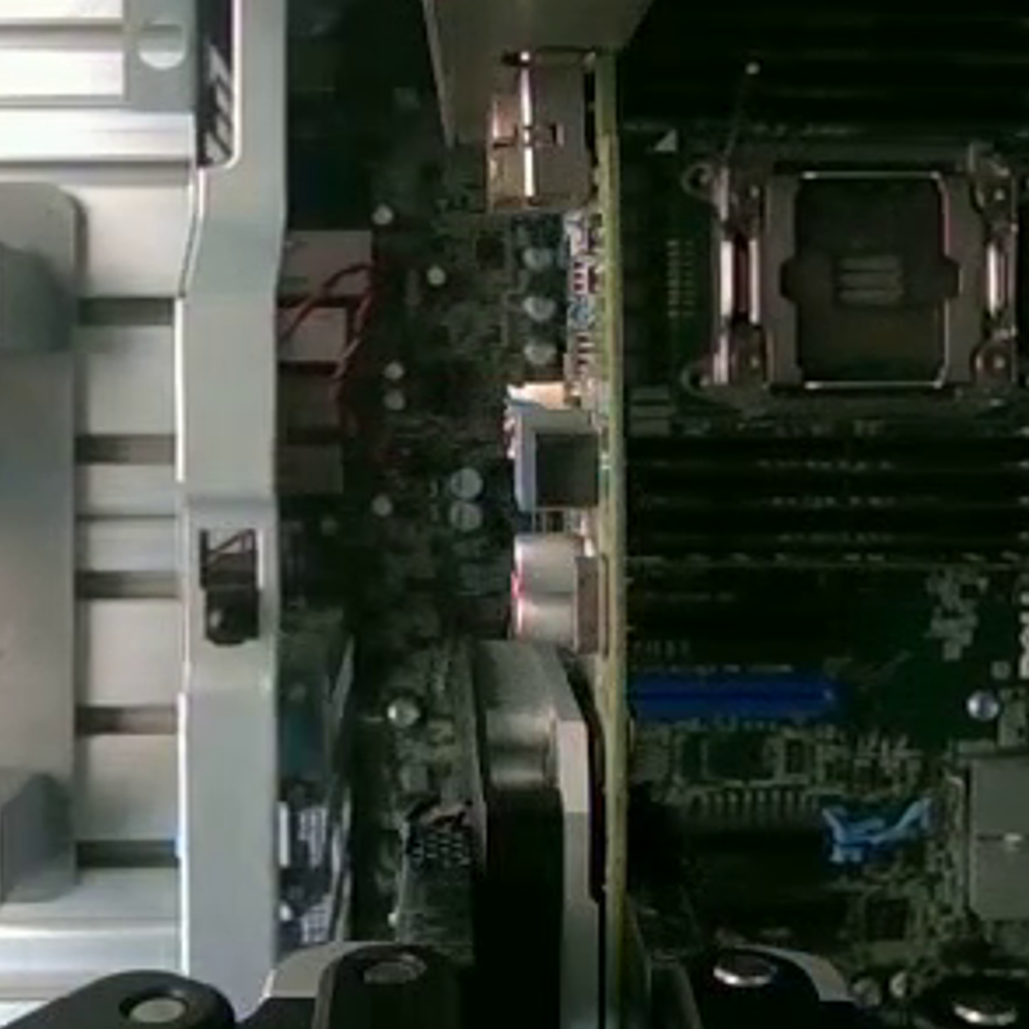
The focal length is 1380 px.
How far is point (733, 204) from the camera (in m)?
0.381
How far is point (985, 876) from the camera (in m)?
0.389
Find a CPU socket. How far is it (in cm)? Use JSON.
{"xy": [869, 260], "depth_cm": 38.4}
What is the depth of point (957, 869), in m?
0.392
